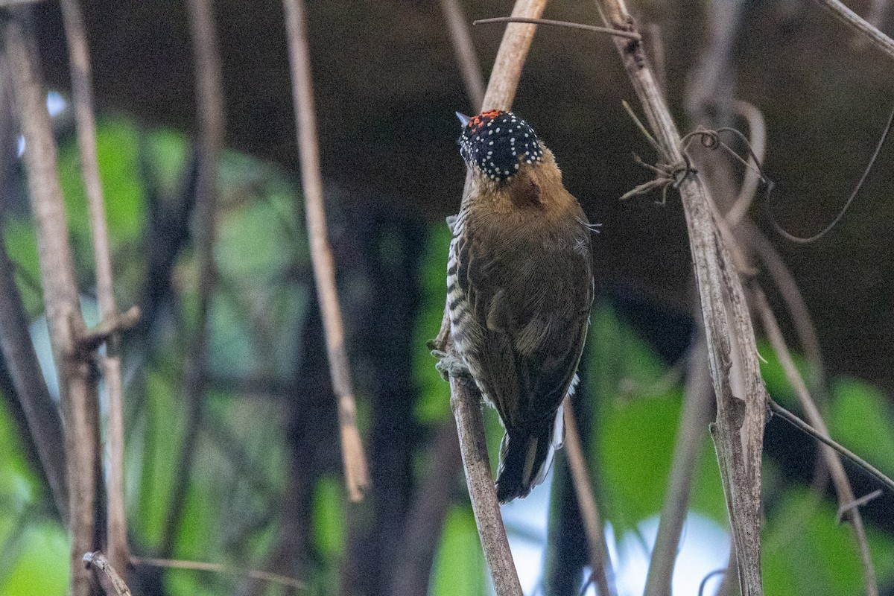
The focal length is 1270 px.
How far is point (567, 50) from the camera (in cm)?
37.7
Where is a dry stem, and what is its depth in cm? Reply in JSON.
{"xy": [218, 569], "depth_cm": 30.5}
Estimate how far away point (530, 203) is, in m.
0.34
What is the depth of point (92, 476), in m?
0.30
